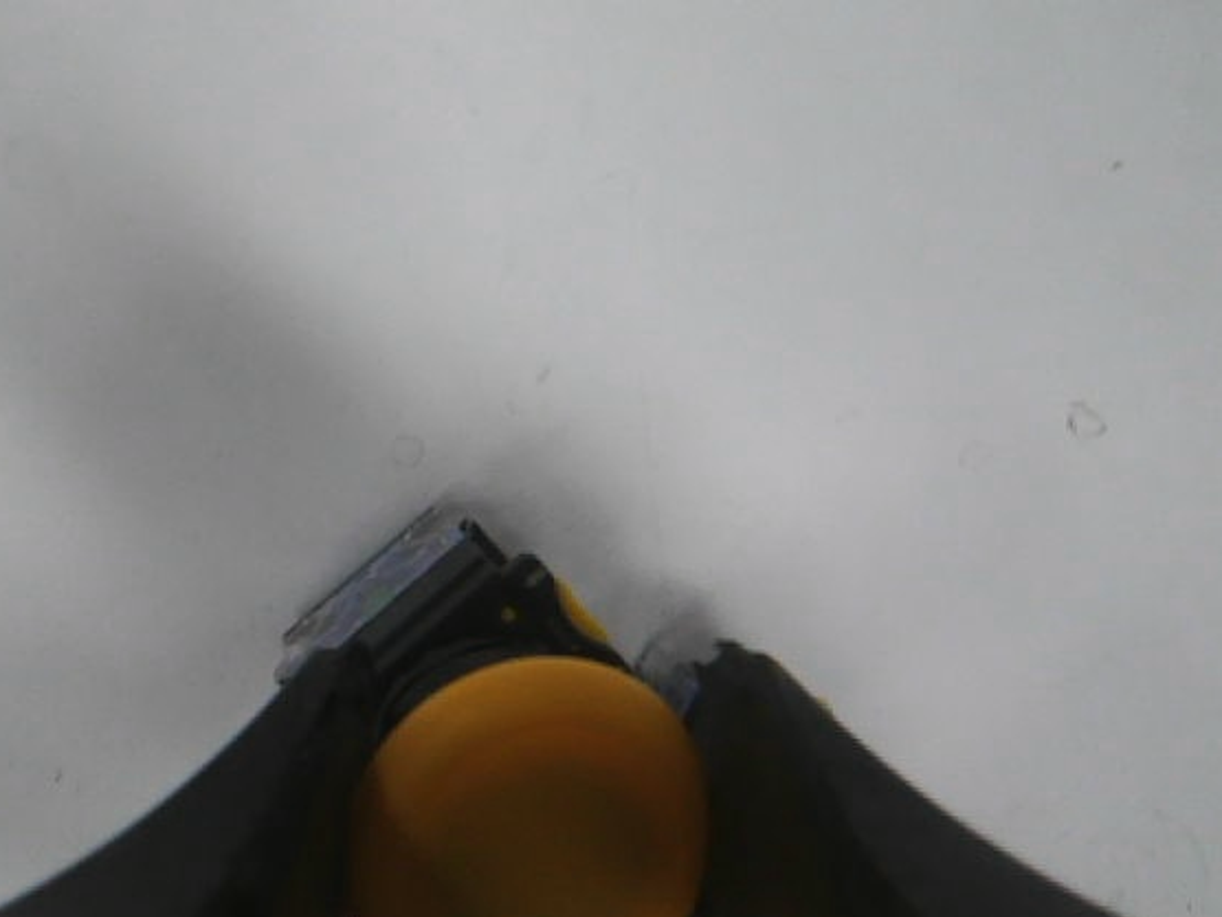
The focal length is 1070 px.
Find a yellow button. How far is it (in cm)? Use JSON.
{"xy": [528, 825], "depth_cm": 10.8}
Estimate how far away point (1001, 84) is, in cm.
18.8
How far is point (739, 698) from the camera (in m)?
0.113
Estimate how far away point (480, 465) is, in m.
0.179
